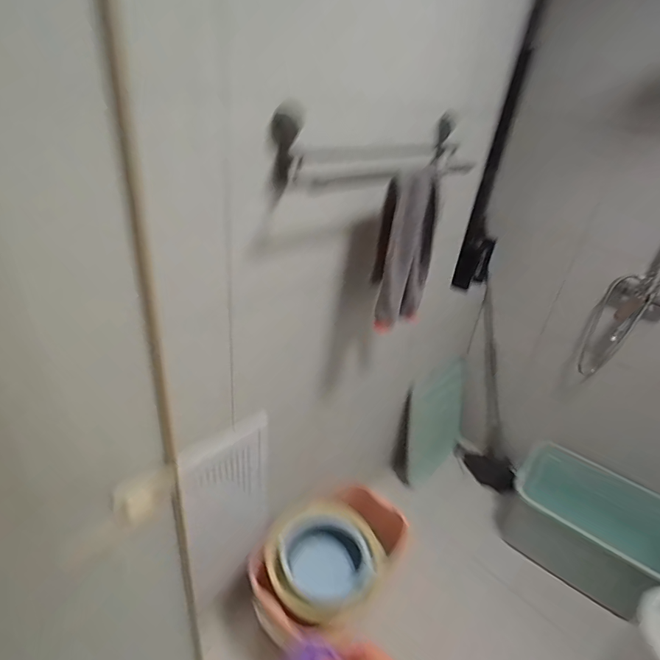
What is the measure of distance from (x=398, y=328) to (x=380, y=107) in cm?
85.2

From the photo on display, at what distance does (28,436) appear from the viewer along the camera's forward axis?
645 millimetres

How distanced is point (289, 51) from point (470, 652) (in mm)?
2572

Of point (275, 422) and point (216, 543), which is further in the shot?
point (275, 422)

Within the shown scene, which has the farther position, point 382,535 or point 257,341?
point 257,341

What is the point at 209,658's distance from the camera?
116.0cm

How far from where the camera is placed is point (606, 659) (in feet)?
5.62

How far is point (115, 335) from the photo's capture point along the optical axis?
2.430 ft

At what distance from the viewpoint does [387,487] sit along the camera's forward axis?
2.16m

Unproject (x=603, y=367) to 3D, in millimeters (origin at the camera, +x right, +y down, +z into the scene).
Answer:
(980, 134, 1485)

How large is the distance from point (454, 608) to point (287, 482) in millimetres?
993

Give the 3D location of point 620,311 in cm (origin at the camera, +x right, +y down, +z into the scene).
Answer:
(97.9, -6.0, 139.7)

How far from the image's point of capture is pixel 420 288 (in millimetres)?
1096

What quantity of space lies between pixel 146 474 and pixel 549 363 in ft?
4.90

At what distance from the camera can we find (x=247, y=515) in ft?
4.53

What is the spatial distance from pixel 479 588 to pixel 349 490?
0.98 metres

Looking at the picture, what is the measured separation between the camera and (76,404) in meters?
0.69

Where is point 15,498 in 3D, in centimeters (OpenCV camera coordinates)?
(-46.4, 24.9, 60.9)

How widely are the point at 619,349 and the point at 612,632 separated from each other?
1229mm

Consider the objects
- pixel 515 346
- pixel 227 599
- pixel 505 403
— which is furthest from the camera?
pixel 505 403

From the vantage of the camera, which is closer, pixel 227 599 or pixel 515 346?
pixel 227 599

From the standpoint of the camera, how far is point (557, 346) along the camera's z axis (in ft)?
5.16

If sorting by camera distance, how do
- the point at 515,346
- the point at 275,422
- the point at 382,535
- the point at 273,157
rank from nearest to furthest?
1. the point at 273,157
2. the point at 382,535
3. the point at 515,346
4. the point at 275,422
